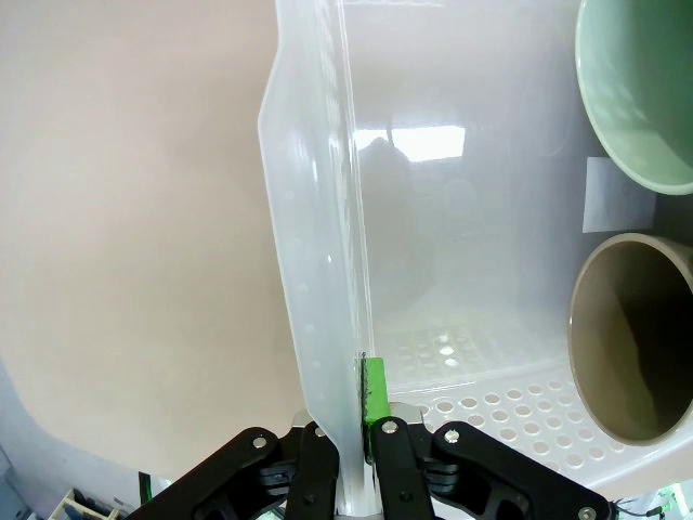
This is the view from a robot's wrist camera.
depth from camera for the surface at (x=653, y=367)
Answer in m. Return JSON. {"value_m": 0.175}
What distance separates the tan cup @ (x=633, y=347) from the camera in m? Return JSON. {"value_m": 0.186}
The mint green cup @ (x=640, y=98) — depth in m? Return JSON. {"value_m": 0.157}
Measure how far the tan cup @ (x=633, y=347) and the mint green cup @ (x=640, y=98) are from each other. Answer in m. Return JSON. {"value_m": 0.144}
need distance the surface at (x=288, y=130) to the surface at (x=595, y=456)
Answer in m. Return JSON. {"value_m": 0.211}
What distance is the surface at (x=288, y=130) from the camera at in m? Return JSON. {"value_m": 0.072}
